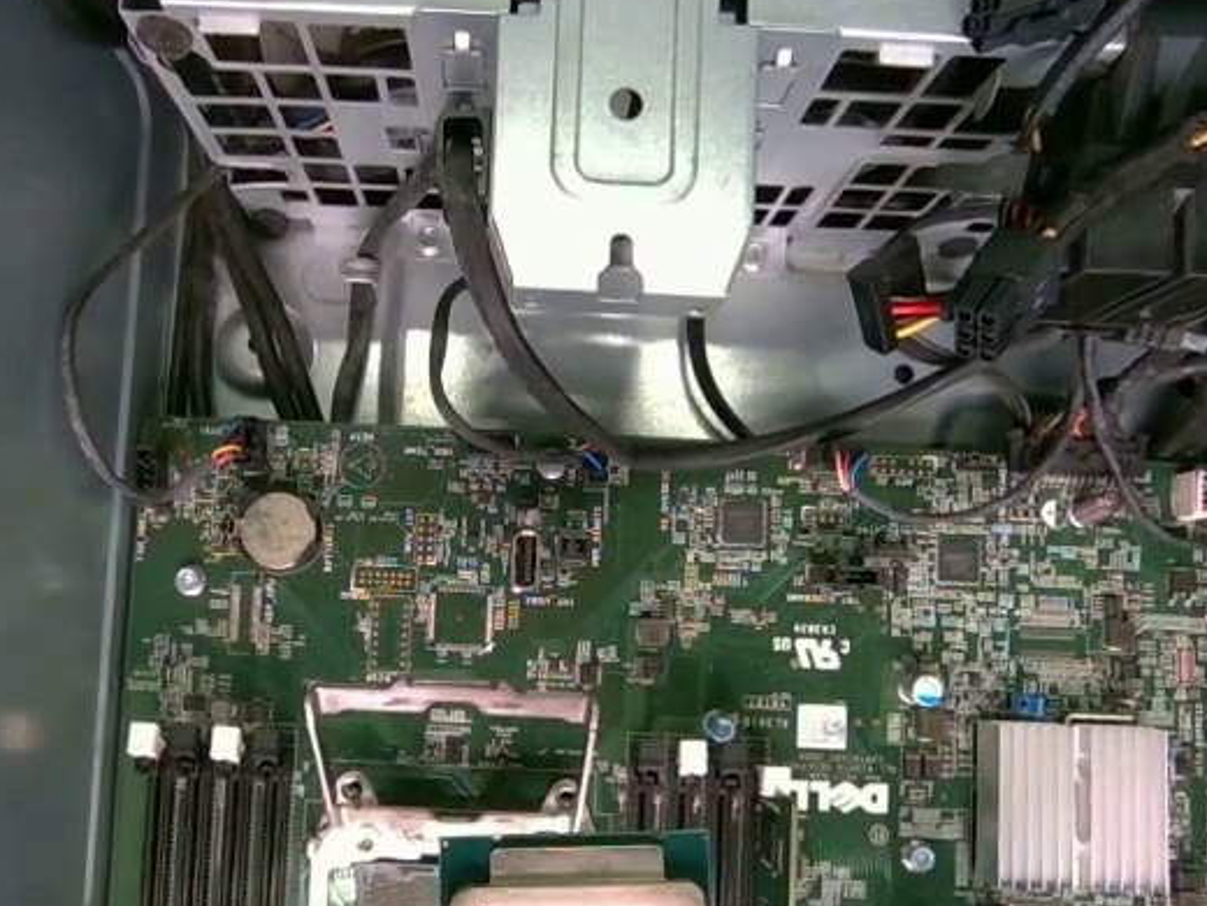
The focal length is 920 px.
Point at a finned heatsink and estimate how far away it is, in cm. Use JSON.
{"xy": [1073, 797], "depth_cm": 22.9}
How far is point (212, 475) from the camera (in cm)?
24.6
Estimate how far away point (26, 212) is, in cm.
18.9
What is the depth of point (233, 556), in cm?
24.4
